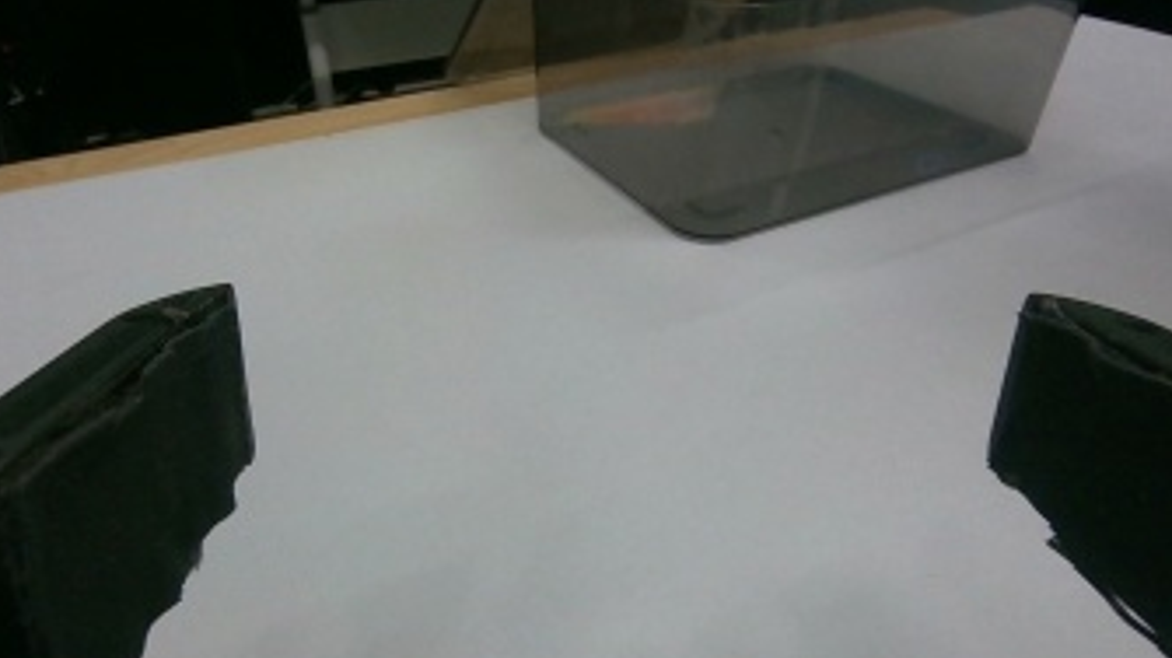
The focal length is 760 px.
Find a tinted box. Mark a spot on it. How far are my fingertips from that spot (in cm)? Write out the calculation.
Where the fingertips would meet: at (613, 341), depth ≈ 11.4 cm
Tinted box: at (806, 64), depth ≈ 29.4 cm
Ahead = object depth − fingertip depth = 29.4 − 11.4 = 18.0 cm
Right of the fingertips ≈ 9.0 cm
Down from the fingertips ≈ -9.6 cm
Straight-line distance = √(ahead² + right² + down²) = √(18.0² + 9.0² + (-9.6)²) = 22.3 cm
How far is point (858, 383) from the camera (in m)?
0.251
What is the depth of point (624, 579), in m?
0.191
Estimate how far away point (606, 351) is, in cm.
26.7
